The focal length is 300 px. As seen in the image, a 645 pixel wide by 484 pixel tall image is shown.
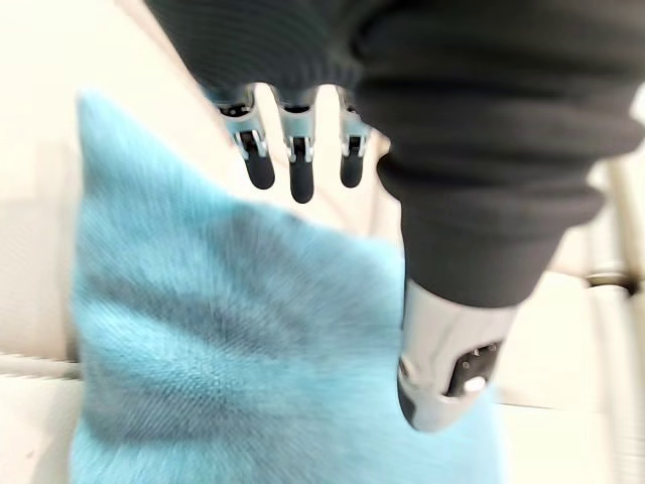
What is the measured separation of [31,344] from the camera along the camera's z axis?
0.431 feet

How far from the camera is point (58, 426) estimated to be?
0.448 feet

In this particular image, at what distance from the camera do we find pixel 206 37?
6.6 cm

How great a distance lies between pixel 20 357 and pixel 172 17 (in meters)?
0.150

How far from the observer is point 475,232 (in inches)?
2.41

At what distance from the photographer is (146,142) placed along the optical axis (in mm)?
134

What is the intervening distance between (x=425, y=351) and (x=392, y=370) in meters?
0.070

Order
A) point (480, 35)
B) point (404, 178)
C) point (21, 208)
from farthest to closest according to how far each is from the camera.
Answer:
point (21, 208) → point (404, 178) → point (480, 35)

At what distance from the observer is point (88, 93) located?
12.8cm

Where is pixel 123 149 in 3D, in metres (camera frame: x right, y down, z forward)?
(-0.087, -0.041, 0.128)

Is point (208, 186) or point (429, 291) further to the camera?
point (208, 186)

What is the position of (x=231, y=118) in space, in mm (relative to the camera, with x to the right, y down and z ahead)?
(-39, -50, 118)

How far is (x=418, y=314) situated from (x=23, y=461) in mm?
175

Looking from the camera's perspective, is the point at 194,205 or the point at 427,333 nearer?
the point at 427,333

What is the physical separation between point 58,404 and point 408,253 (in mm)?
170

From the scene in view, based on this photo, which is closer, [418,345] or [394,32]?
[394,32]

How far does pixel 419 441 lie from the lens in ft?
0.492

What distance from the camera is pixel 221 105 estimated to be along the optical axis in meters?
0.109

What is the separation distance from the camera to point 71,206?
0.485ft

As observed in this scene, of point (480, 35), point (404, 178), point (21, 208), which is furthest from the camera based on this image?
point (21, 208)

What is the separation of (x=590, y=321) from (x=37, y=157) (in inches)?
26.51

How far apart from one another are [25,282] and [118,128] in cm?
7.8

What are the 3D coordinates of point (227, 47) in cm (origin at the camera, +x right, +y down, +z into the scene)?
(-2.3, -4.4, 6.7)
